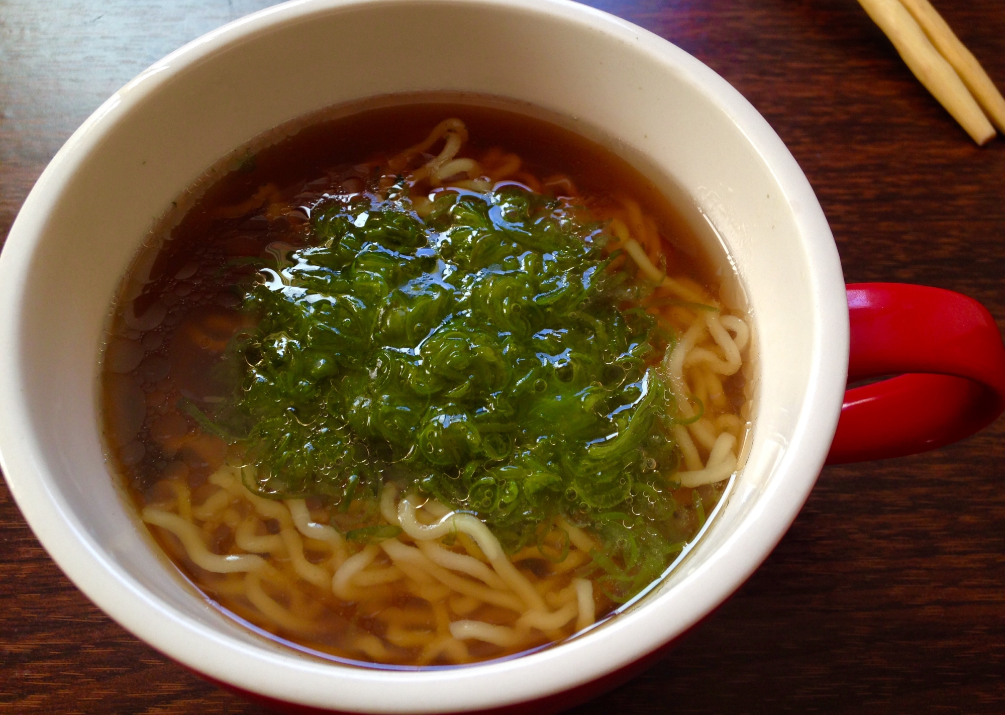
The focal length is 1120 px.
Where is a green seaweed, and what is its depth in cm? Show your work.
Pixel: (467, 372)
Opposite edges: (250, 287), (676, 460)
Size in the image = √((676 - 250)² + (460 - 287)²) = 460 px
Physical size ≈ 7.3 cm
Distance = focal length · physical size / size in the image = 1120 · 7.3 / 460 = 17.8 cm
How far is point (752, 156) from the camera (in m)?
0.164
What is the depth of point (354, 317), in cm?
18.1
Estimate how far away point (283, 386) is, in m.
0.177
